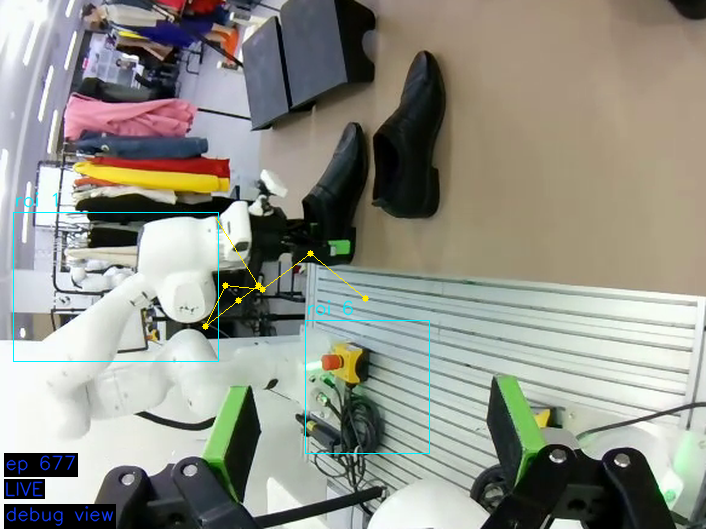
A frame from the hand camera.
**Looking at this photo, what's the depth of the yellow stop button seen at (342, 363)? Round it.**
99 cm

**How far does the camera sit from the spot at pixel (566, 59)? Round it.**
47 cm

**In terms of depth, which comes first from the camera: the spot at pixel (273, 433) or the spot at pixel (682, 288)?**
The spot at pixel (682, 288)

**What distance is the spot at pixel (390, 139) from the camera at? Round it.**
61 cm

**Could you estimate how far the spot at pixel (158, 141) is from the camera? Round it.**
194 cm

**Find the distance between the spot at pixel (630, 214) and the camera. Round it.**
42 cm

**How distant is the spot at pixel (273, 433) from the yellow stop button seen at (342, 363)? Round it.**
44 cm

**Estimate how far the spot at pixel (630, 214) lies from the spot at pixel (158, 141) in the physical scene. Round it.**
205 cm

